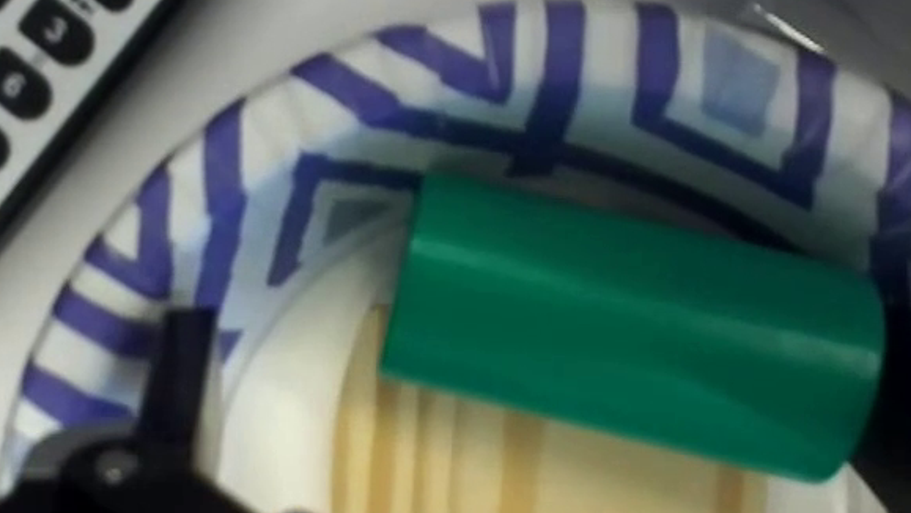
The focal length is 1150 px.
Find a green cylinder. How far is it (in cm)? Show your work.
Pixel: (682, 339)
Endpoints: (400, 274), (876, 386)
Size in the image = sqrt((876 - 400)^2 + (386 - 274)^2) = 489 px
Actual size: about 6.2 cm
Depth = focal length * actual size / size in the image = 1150 * 6.2 / 489 = 14.6 cm
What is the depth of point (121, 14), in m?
0.165
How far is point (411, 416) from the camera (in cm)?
17.8
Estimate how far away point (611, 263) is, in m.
0.150
